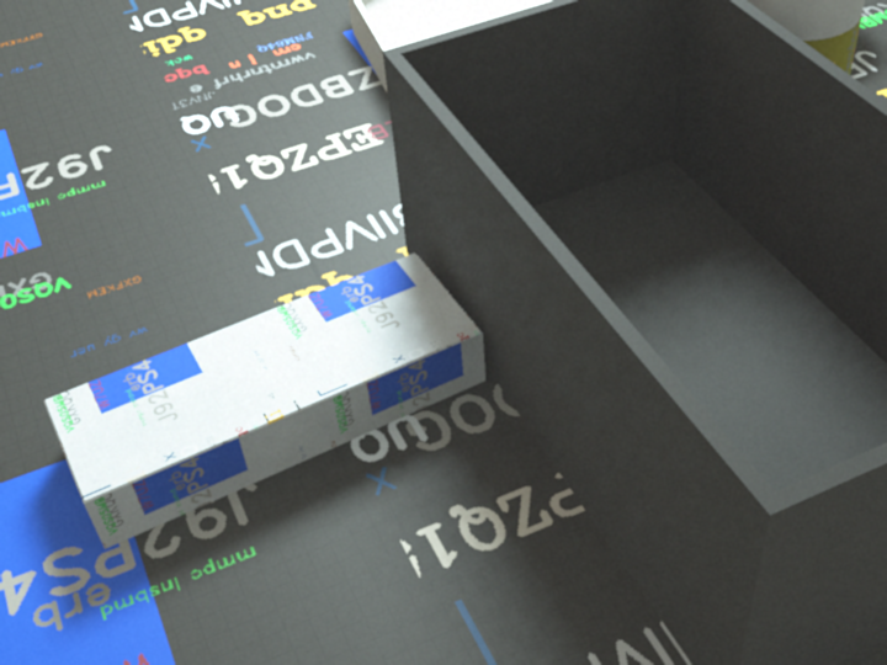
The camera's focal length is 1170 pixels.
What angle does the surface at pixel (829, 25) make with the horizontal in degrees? around 90°
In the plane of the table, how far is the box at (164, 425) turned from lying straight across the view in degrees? around 28°
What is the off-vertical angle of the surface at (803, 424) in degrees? around 90°
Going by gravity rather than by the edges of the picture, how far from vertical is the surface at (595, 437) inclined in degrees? around 0°
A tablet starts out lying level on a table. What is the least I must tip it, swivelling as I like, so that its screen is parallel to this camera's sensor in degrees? around 46°
